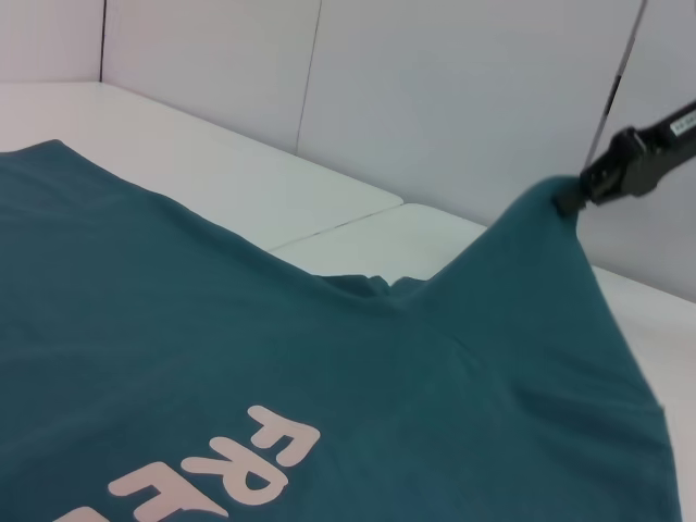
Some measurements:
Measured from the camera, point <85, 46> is 41in away.
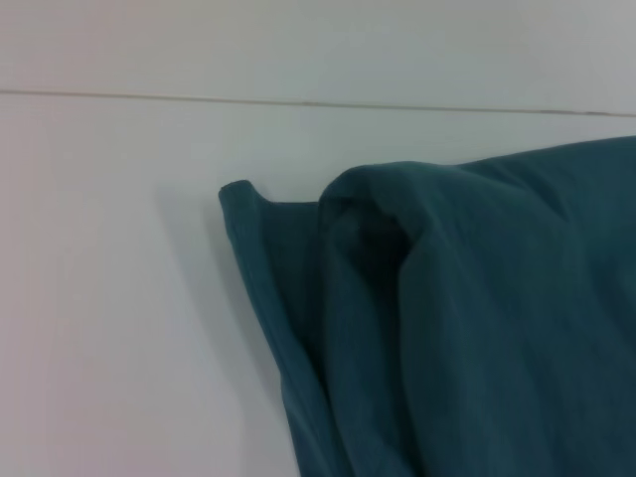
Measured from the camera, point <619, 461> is 9in away.
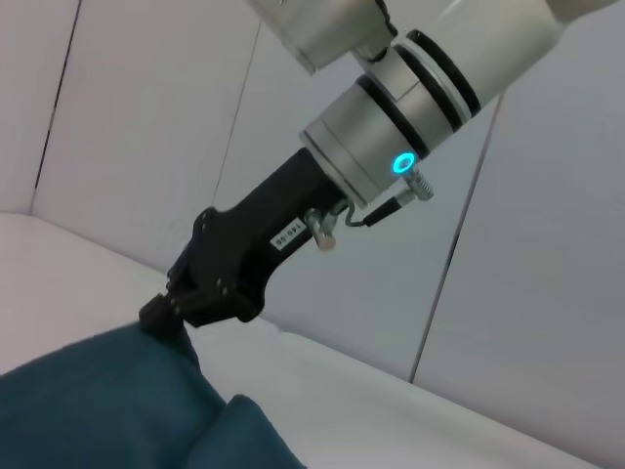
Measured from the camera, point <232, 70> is 36in away.
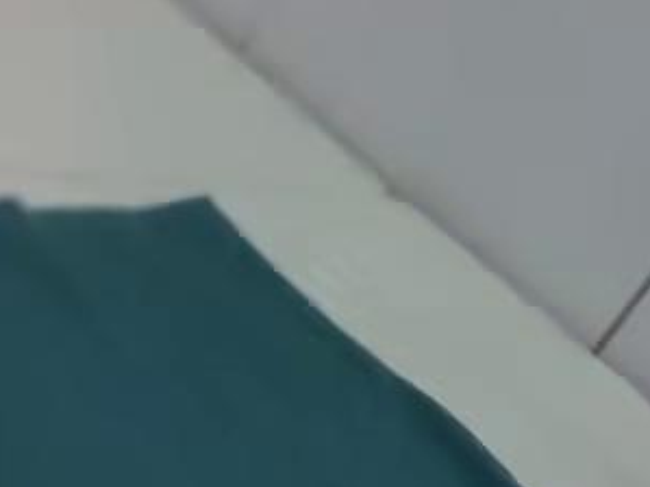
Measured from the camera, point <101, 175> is 29in away.
